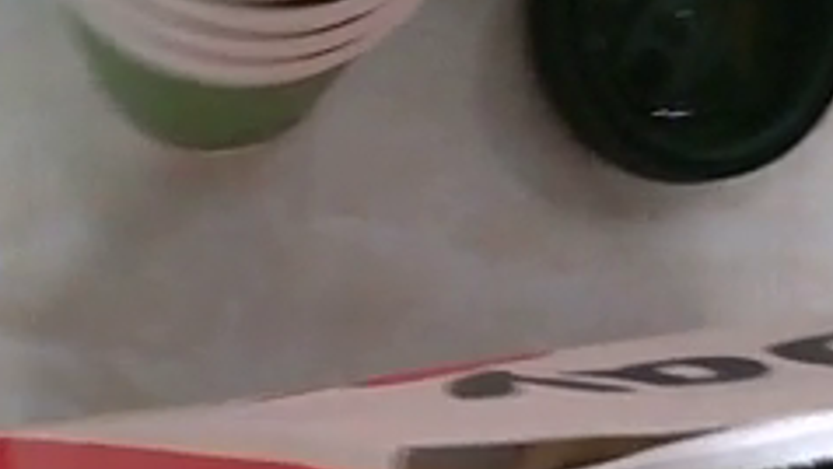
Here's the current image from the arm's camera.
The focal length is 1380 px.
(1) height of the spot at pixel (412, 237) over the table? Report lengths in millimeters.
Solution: 0 mm
